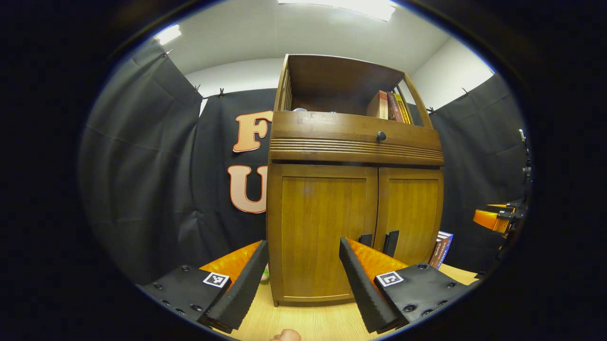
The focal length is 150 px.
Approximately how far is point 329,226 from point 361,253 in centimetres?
25.8

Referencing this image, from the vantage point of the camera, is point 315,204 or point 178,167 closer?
point 315,204

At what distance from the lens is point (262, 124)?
0.941 metres

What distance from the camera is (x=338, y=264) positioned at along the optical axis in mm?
342

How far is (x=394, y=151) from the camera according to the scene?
1.209ft

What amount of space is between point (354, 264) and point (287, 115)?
1.326 feet

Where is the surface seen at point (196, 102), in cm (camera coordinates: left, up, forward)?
(83.7, 63.4, 85.0)

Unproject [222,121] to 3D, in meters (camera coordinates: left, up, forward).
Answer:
(0.596, 0.430, 0.956)

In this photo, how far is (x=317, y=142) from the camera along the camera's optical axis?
1.213ft

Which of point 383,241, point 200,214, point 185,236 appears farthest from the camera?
point 200,214

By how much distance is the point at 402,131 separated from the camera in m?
0.380

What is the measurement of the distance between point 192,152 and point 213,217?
501 mm

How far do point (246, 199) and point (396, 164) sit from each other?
833mm

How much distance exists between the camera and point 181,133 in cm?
70.7

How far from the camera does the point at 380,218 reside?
0.359 meters

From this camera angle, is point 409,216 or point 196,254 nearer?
point 409,216

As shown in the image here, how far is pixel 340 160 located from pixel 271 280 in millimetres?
431

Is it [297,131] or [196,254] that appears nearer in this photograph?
[297,131]

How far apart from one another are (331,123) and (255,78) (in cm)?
122.3

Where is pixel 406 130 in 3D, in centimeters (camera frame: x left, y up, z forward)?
(-32.6, 15.2, 38.1)

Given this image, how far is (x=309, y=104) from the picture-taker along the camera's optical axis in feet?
2.732

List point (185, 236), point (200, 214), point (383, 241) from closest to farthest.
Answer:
1. point (383, 241)
2. point (185, 236)
3. point (200, 214)

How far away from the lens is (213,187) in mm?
874
